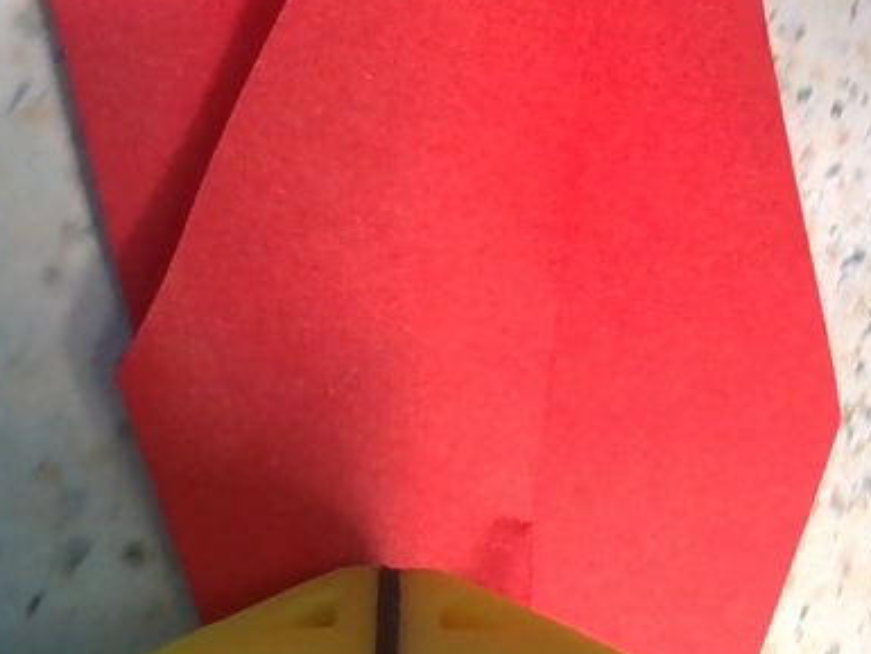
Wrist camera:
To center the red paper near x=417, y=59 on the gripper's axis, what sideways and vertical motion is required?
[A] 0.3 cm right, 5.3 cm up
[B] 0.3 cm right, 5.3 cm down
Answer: [A]
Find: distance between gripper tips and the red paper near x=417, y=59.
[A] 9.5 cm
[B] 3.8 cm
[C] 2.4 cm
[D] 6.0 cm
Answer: [D]
